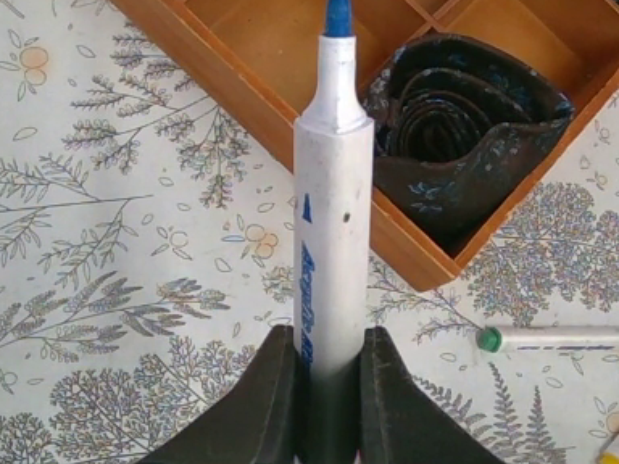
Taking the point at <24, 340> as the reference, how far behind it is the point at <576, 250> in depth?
About 5.7 cm
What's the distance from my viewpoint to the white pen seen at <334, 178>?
About 10.6 cm
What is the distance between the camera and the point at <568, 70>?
About 39.3 cm
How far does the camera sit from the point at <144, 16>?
About 33.9 cm
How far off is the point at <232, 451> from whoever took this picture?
About 8.1 cm
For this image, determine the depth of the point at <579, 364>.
About 36.0 cm
